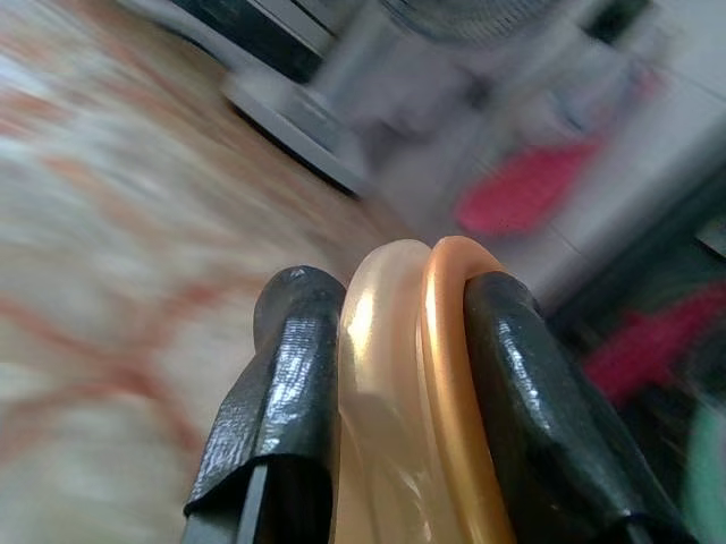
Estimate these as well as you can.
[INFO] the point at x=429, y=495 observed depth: 6.7 cm
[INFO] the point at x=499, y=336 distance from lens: 7.1 cm
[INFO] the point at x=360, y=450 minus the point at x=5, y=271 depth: -12.8 cm
